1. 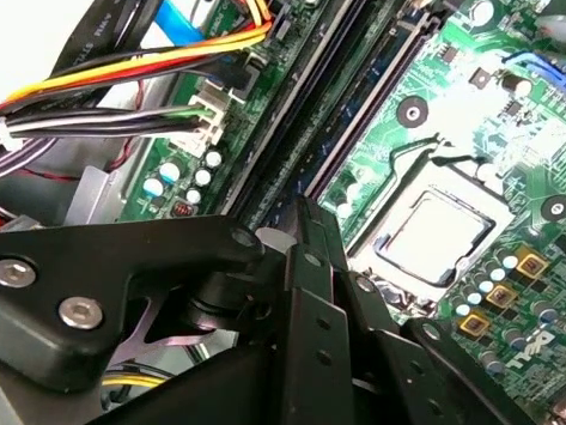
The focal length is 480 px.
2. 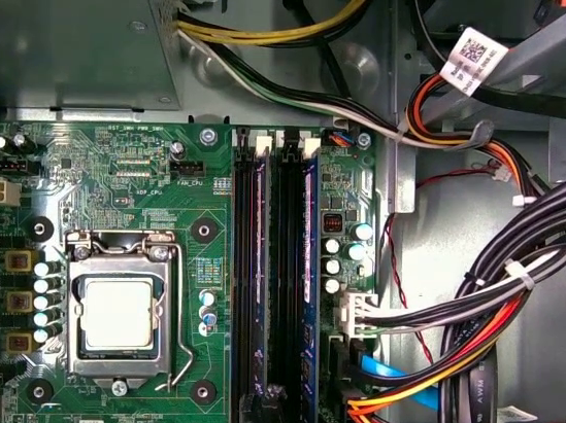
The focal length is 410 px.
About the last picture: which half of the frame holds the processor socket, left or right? Left
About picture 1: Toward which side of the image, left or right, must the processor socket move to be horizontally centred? Left
